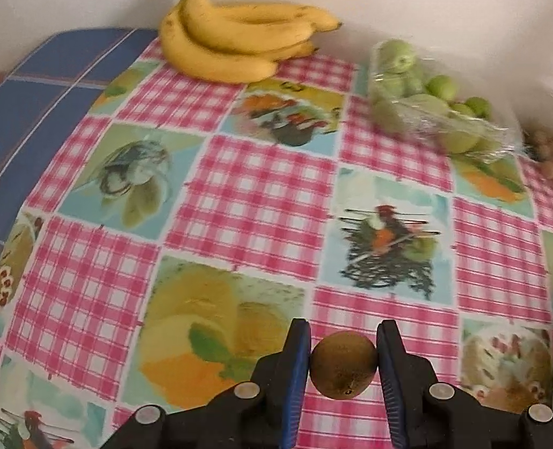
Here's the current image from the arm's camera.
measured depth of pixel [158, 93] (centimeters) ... 34
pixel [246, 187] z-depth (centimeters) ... 28
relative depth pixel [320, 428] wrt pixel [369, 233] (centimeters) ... -8
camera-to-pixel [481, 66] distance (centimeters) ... 35
